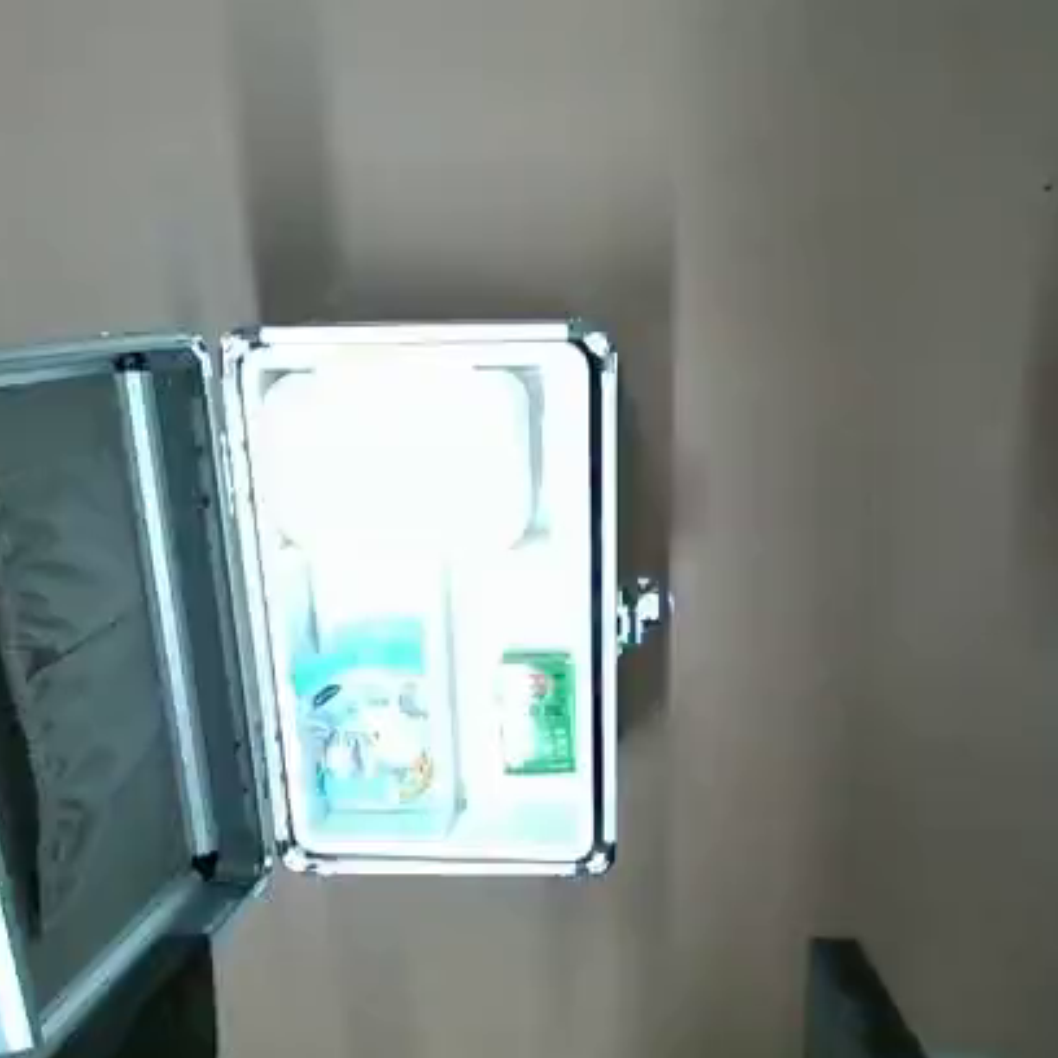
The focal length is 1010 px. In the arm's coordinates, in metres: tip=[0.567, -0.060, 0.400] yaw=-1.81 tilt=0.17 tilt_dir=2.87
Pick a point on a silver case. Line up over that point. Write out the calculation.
Silver case: at (421, 512)
Where the gripper would land: (565, 540)
Error right in the picture ~ -0.061 m
Error up in the picture ~ 0.015 m
Picture right, in the arm's axes = (cos(yaw), sin(yaw)) = (cos(-1.81), sin(-1.81)) = (-0.237, -0.972)
Picture up, in the arm's axes = (-sin(yaw), cos(yaw)) = (0.972, -0.237)
Move = error right * picture right + error up * picture up = -0.061 * (-0.237, -0.972) + 0.015 * (0.972, -0.237) = (0.029, 0.056) m
New position = tip + move = (0.567, -0.060) + (0.029, 0.056) = (0.596, -0.004) m
Length of the move = sqrt(0.029**2 + 0.056**2) = 0.063 m
Already lined up (within 0.02 m)? 0.063 >= 0.02, so no
